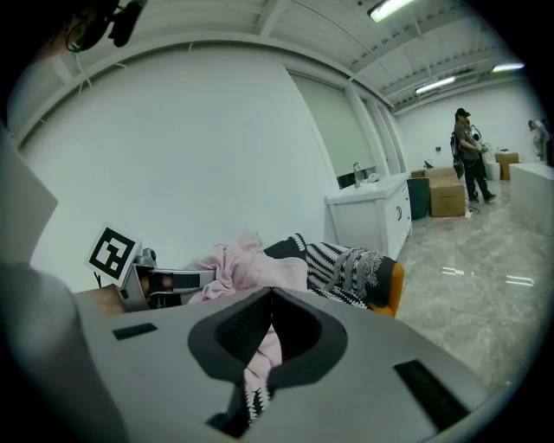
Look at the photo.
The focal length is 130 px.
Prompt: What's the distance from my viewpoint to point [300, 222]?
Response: 95.2cm.

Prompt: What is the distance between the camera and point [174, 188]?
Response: 59.3cm.

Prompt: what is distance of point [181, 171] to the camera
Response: 60.6cm.

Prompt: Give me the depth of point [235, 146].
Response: 73.8cm.

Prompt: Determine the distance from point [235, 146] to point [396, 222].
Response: 129.7cm.

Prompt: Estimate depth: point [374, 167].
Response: 193.0cm.

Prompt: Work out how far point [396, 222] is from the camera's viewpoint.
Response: 81.3cm.

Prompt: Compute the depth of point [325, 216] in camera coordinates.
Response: 106.8cm.

